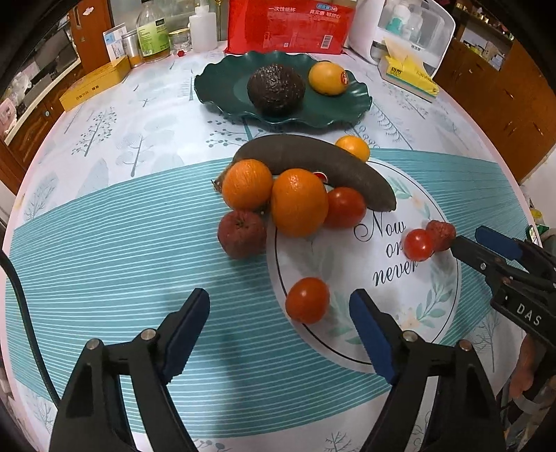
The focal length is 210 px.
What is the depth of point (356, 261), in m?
0.157
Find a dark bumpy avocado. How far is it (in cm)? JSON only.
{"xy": [276, 89], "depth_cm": 17.5}
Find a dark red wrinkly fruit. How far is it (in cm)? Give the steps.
Pixel: (241, 234)
Edges: (217, 235), (266, 235)
Span in the image = 266 - 217 = 49 px
Physical span ≈ 3.2 cm
Distance from the camera = focal length * physical span / span in the image = 210 * 3.2 / 49 = 13.7 cm
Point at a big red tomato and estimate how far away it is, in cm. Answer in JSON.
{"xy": [345, 206], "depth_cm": 14.7}
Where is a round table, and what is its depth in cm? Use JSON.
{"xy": [104, 243], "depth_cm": 14.4}
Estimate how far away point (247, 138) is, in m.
0.202
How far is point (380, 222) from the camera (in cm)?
17.4
